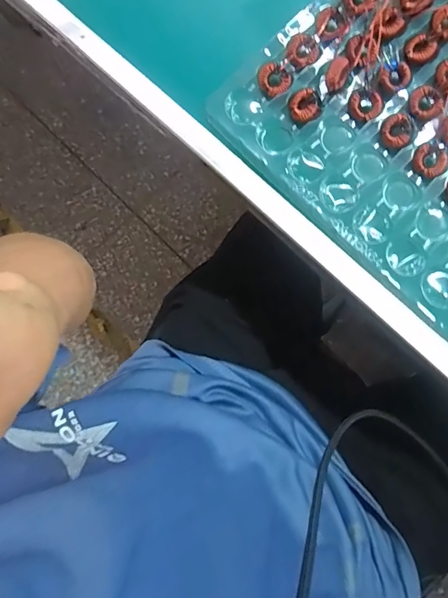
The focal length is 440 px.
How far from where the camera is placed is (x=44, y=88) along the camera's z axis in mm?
1179

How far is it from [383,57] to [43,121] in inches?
42.99

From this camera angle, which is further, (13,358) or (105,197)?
(105,197)

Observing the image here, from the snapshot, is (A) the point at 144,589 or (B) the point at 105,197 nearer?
(A) the point at 144,589

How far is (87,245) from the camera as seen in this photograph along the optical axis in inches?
45.56

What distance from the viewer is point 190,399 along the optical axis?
42.0 cm

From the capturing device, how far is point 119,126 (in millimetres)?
1146

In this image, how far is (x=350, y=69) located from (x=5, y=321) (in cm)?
29.1

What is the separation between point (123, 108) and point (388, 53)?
974 millimetres

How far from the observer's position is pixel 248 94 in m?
0.33

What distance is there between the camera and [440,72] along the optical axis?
0.29 m

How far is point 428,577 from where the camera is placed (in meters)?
0.43

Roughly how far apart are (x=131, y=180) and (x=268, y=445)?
89.8cm

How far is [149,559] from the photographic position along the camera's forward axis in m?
0.24

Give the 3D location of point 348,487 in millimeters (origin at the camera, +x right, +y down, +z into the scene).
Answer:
(119, 161, 420)

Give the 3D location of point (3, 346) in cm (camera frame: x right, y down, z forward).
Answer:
(-6.2, 1.0, 15.6)

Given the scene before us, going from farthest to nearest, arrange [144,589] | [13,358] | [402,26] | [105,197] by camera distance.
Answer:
[105,197] → [402,26] → [144,589] → [13,358]

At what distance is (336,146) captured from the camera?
1.052ft

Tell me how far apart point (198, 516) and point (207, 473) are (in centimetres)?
4.9

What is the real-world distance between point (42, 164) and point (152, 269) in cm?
39.5

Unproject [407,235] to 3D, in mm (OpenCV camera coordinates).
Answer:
(142, -50, 309)

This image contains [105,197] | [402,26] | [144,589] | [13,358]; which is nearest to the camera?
[13,358]
